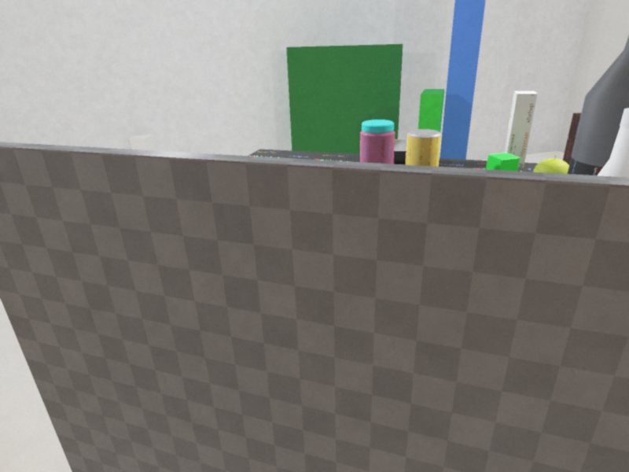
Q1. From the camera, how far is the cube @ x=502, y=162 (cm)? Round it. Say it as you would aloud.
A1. ninety-five centimetres

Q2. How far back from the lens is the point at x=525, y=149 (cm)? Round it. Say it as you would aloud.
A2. one hundred three centimetres

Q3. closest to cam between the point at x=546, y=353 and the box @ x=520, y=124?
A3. the point at x=546, y=353

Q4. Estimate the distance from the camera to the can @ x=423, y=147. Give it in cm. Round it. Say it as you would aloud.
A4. ninety-two centimetres

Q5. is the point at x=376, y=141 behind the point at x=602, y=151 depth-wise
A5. yes

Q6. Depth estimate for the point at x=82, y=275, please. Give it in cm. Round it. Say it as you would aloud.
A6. fifty-two centimetres

